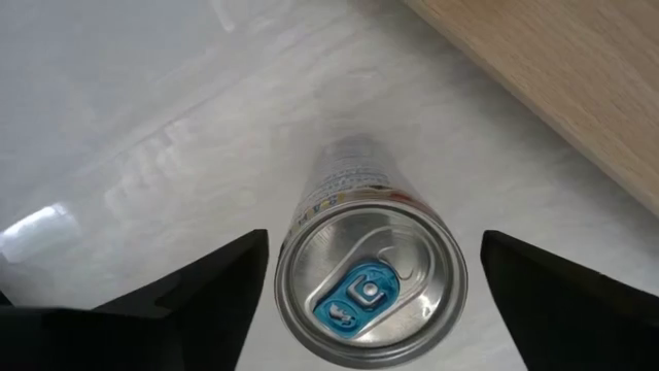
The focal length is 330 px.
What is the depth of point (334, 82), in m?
0.207
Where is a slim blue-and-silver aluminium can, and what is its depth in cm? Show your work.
Location: (372, 274)
Opposite edges: (285, 324), (428, 207)
Size in the image = √((428 − 285)² + (324 − 207)²) = 185 px
Actual size ≈ 5.4 cm
Depth = focal length × actual size ÷ size in the image = 330 × 5.4 ÷ 185 = 9.6 cm
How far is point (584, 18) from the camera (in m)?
0.151
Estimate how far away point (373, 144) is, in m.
0.217
